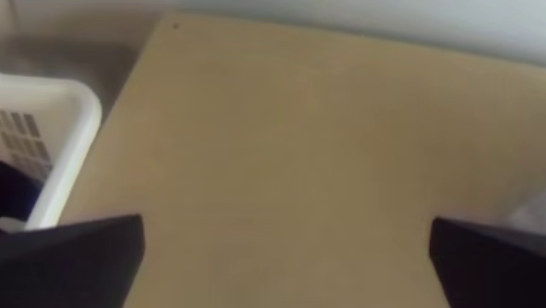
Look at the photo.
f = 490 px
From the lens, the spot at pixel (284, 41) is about 55.7 centimeters away.
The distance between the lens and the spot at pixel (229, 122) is 47.7 centimeters.
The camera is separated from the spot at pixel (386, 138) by 46.9 centimeters.
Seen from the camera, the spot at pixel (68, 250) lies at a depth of 7.8 centimeters.
